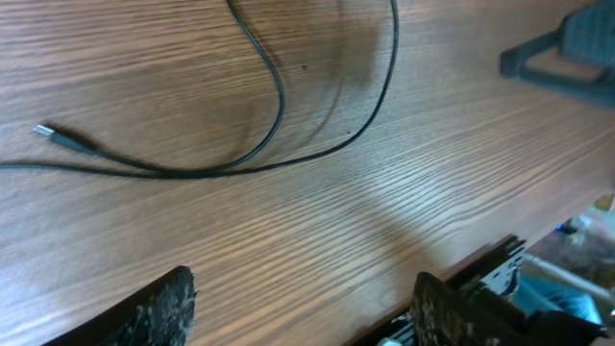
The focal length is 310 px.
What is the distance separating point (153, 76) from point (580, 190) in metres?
0.745

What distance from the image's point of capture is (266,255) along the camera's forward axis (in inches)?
10.69

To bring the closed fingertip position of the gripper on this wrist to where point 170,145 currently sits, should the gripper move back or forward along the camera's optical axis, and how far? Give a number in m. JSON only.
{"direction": "forward", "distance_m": 0.108}

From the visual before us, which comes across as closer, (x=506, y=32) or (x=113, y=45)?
(x=113, y=45)

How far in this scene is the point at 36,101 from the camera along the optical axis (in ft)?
0.535

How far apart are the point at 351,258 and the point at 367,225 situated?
0.039 metres

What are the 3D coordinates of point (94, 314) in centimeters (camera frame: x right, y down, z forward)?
(-14.9, 9.8, 21.5)

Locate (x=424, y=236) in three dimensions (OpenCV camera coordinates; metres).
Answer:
(0.142, 0.077, 0.382)

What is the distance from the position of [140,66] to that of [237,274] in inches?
6.84

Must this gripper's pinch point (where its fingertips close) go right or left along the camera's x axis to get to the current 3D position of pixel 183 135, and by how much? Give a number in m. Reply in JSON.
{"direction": "left", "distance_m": 0.082}

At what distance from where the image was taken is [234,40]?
0.201m

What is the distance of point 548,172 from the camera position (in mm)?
496

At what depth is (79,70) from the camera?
0.550 ft

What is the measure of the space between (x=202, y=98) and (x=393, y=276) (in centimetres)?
30.1

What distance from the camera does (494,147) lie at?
0.394 meters

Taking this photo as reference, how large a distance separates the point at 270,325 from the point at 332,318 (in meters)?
0.079

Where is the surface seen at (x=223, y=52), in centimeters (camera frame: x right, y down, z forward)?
(-5.5, -7.8, 20.0)

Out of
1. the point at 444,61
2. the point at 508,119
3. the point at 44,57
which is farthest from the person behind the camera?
the point at 508,119

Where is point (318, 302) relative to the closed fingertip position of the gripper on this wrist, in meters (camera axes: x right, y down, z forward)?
(0.012, 0.101, 0.232)

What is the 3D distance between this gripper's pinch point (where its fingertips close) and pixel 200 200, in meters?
0.152

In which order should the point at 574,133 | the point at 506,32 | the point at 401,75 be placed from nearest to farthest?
the point at 401,75
the point at 506,32
the point at 574,133

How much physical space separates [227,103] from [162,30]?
0.185 feet

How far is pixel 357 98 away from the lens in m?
0.264

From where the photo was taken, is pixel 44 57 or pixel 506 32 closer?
pixel 44 57

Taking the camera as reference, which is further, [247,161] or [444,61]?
[444,61]

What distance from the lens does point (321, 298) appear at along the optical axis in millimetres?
327

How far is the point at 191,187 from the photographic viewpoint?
0.220m
